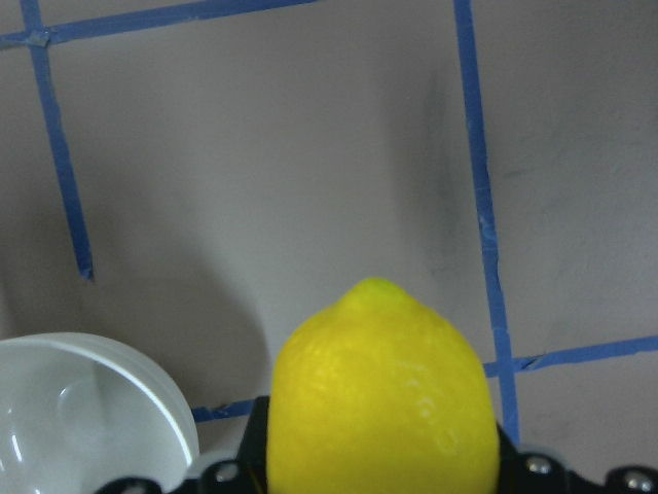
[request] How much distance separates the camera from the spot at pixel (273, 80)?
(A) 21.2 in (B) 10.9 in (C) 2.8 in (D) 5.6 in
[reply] (B) 10.9 in
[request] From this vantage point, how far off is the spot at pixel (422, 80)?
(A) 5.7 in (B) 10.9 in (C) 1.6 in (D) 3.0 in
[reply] (B) 10.9 in
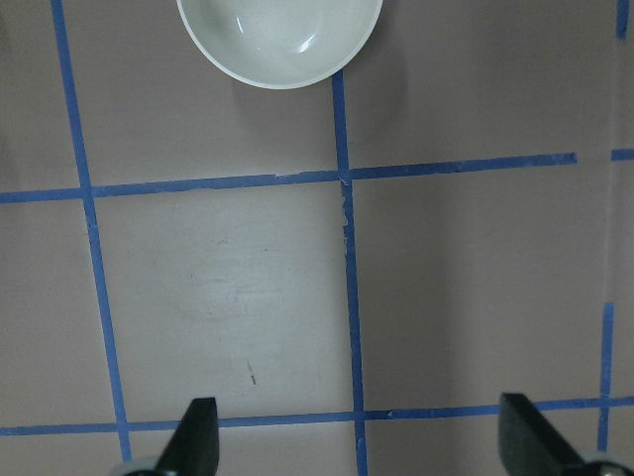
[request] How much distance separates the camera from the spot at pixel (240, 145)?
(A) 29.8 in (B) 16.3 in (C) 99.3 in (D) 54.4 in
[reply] (B) 16.3 in
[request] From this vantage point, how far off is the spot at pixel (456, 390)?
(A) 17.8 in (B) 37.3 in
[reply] (A) 17.8 in
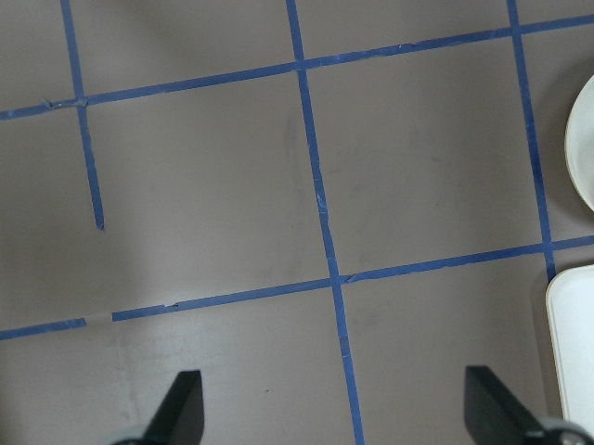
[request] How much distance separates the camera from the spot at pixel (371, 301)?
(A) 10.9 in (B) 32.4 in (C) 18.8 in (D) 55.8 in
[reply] (C) 18.8 in
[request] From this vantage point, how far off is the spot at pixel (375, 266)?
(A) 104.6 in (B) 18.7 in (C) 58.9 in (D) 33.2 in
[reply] (B) 18.7 in
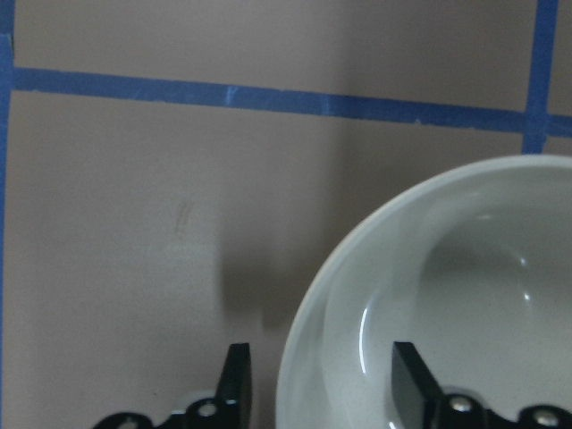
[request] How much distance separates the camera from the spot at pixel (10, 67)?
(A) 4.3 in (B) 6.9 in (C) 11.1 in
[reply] (B) 6.9 in
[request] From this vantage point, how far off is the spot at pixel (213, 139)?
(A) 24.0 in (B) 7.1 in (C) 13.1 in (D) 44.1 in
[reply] (B) 7.1 in
